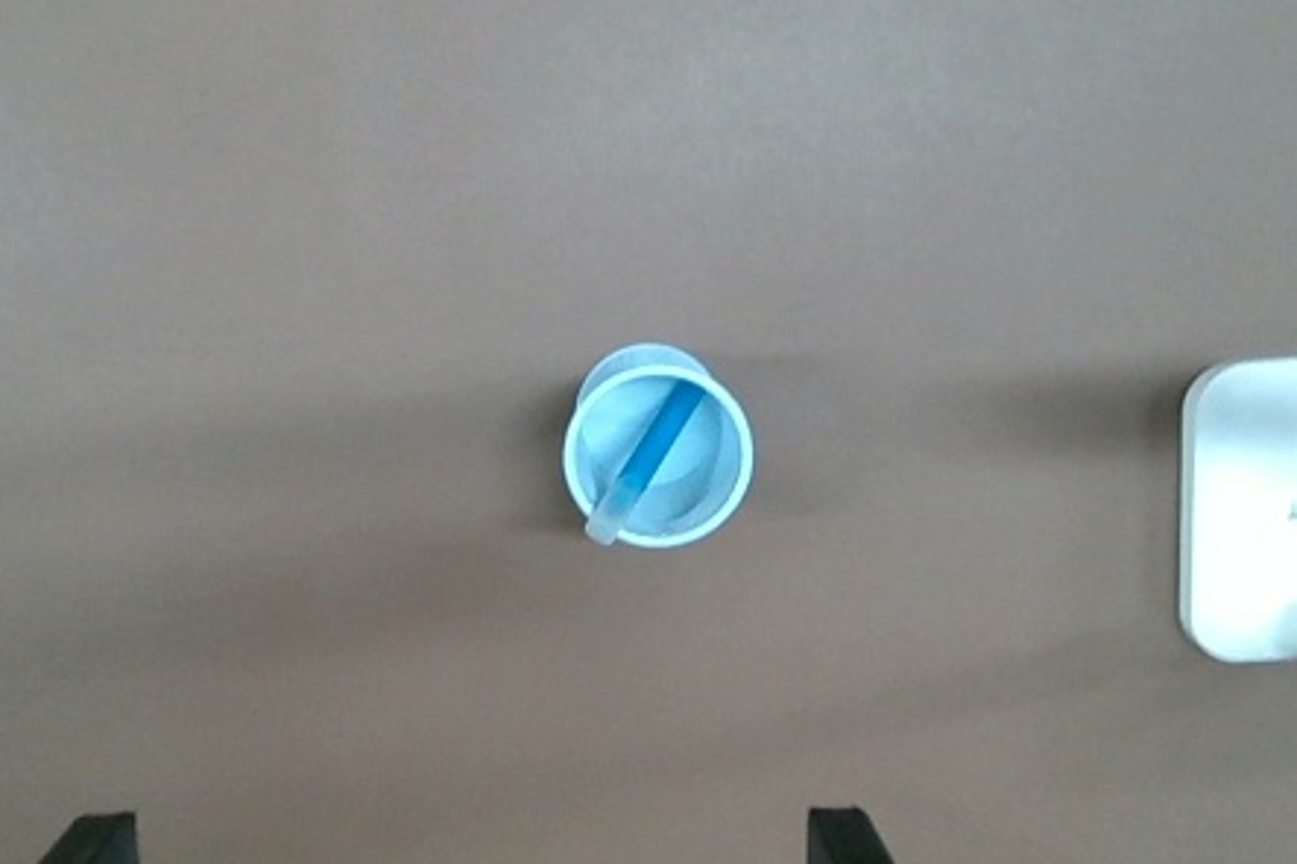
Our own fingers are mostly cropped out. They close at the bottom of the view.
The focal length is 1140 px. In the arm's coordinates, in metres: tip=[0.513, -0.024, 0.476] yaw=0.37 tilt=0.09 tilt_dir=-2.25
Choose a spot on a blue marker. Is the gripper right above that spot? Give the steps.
Blue marker: at (610, 514)
Spot straight below the gripper: (580, 409)
Gap right in the image ≈ 0.014 m
Gap up in the image ≈ -0.053 m
Image right, in the arm's axes = (cos(yaw), sin(yaw)) = (cos(0.37), sin(0.37)) = (0.932, 0.362)
Image up, in the arm's axes = (-sin(yaw), cos(yaw)) = (-0.362, 0.932)
Move = gap right × image right + gap up × image up = 0.014 × (0.932, 0.362) + (-0.053) × (-0.362, 0.932) = (0.032, -0.044) m
Target = tip + move = (0.513, -0.024) + (0.032, -0.044) = (0.545, -0.068) m
Length of the move = √(0.032² + (-0.044)²) = 0.054 m
Lined up (within 0.02 m)? 0.054 ≥ 0.02, so no
